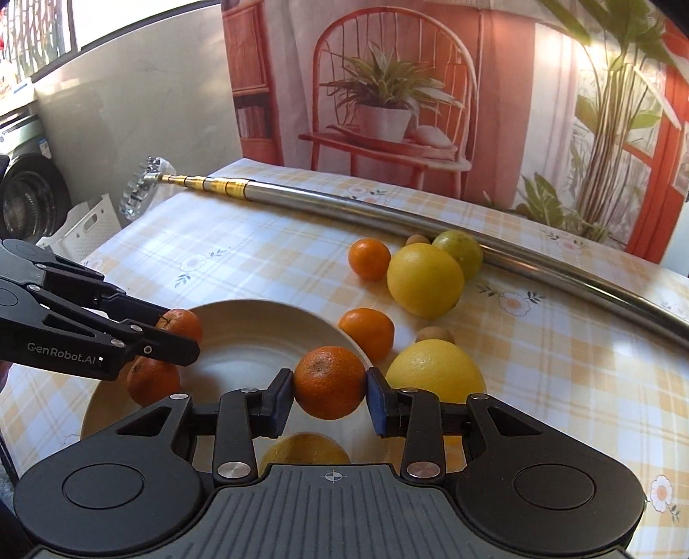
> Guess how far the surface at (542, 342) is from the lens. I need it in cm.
Somewhere near 22.0 centimetres.
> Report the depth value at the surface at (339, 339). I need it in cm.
Its depth is about 20.7 centimetres.
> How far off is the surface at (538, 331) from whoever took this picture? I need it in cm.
22.9 centimetres from the camera.
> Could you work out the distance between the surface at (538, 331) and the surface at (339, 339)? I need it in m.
~0.169 metres
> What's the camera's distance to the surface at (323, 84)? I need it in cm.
Close to 67.1 centimetres.
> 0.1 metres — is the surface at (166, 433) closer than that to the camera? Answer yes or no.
yes
